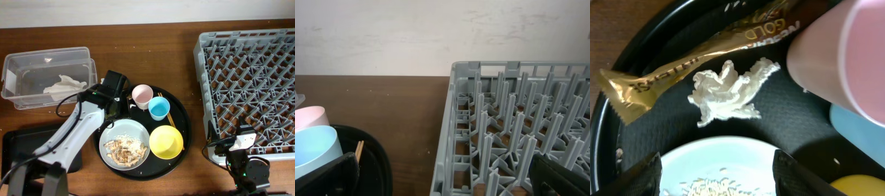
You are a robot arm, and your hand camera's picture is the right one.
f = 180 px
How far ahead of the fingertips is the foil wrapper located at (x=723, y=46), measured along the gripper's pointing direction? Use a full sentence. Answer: To be level with the foil wrapper located at (x=723, y=46), the gripper must still advance 5.2 cm.
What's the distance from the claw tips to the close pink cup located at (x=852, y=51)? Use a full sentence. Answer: The gap between the jaw tips and the close pink cup located at (x=852, y=51) is about 8.4 cm.
